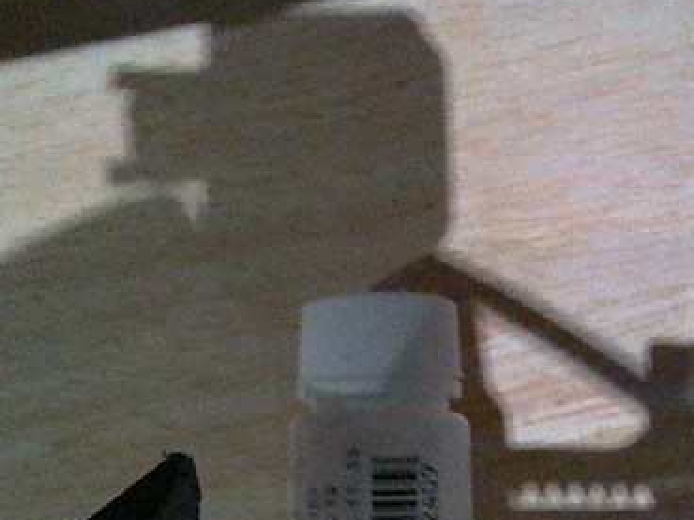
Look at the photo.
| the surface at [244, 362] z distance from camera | 14.3 centimeters |
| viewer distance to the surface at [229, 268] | 14.7 centimeters |
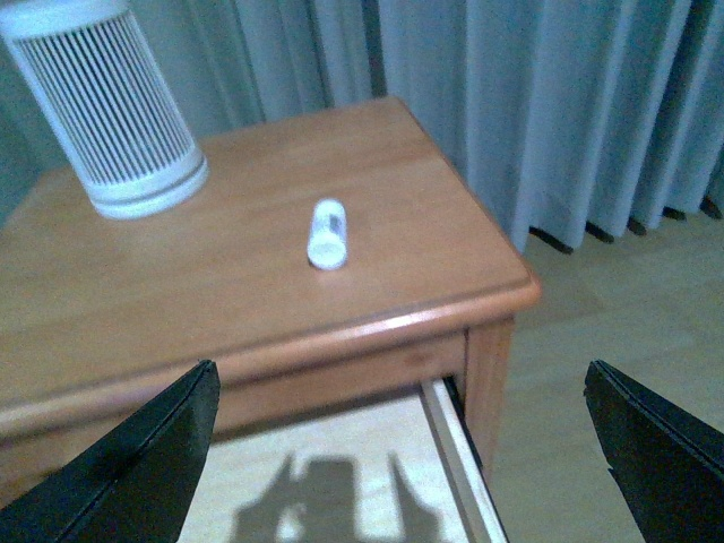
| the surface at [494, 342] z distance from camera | 35.8 centimeters |
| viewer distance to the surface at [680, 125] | 86.4 centimeters |
